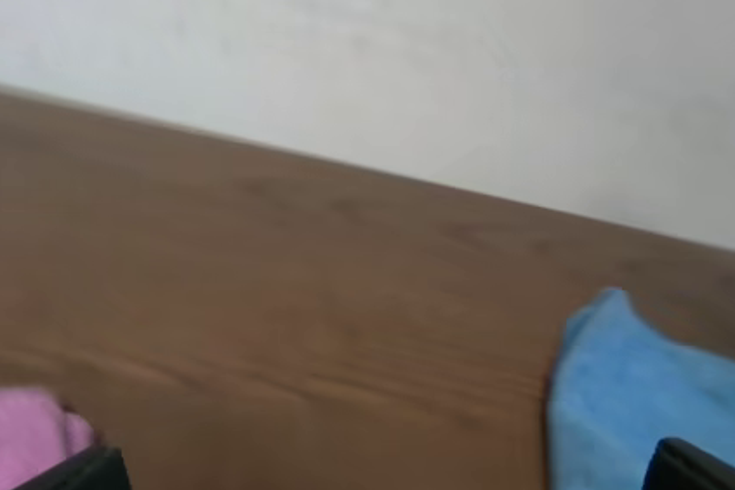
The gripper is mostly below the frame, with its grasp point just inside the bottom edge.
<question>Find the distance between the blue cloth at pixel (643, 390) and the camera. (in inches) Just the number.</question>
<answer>16.1</answer>
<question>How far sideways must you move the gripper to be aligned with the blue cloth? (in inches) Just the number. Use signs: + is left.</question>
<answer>-7.7</answer>
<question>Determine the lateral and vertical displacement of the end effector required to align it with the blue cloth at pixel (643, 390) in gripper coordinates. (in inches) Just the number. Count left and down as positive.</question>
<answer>(-7.7, 7.3)</answer>
